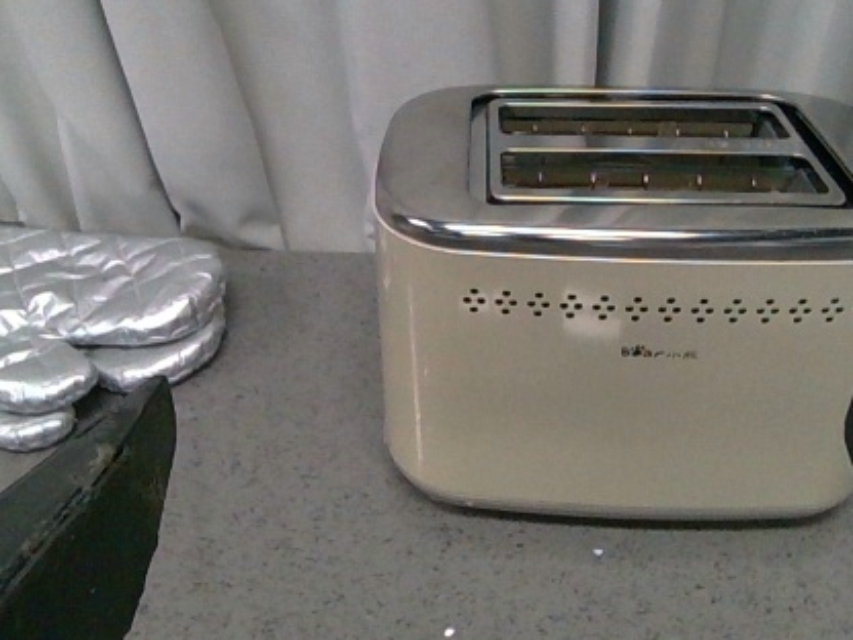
Prompt: How far to the left or right of where the gripper is pointing is the toaster?
Response: right by 0.078 metres

Prompt: Give the along-axis distance from the fingertip plane to the toaster.
Response: 0.195 metres

